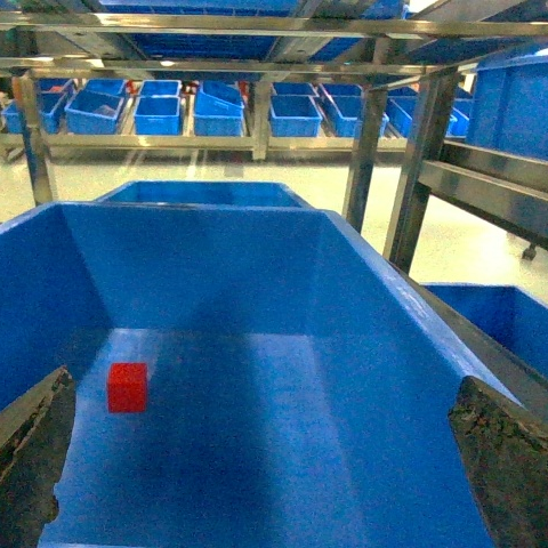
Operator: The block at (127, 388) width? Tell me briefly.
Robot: About 0.038 m.
